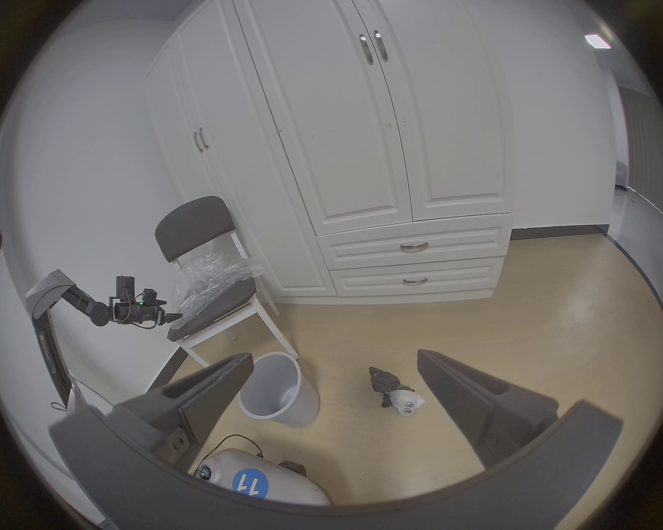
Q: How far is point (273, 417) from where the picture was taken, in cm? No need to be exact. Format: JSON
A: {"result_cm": 38}
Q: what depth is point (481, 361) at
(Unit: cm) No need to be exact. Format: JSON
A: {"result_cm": 51}
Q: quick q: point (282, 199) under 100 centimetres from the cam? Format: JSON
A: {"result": true}
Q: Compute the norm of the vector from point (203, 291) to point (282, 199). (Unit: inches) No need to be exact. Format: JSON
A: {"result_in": 19}
